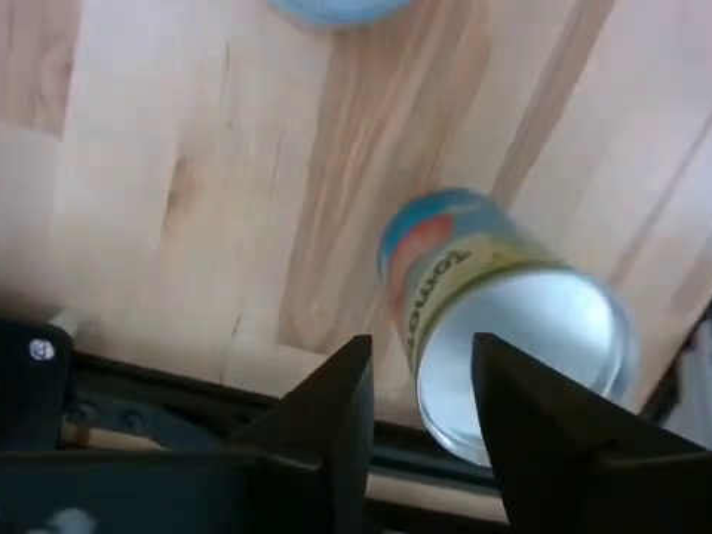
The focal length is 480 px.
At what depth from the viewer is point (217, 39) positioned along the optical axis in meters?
0.190

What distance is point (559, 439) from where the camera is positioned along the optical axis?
64 millimetres

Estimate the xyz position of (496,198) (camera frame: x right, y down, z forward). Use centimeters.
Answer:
(6.6, -3.2, 22.2)

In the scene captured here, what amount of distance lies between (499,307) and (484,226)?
4.4 cm

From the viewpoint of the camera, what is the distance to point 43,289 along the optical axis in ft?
0.732

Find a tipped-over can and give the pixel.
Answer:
(508,334)

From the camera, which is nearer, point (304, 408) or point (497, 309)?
point (304, 408)

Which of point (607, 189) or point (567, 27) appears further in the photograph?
point (607, 189)

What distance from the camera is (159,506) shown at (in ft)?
0.121

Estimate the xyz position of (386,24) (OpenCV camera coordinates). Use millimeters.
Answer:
(12, -97, 191)

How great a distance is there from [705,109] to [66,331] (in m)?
0.304

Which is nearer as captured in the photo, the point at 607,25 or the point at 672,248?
the point at 607,25

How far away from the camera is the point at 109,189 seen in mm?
208

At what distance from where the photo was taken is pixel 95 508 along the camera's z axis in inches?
1.47

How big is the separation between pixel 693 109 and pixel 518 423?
8.28 inches

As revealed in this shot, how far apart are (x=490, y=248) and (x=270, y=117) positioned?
109 millimetres

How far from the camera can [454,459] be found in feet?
0.863

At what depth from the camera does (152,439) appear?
0.233m
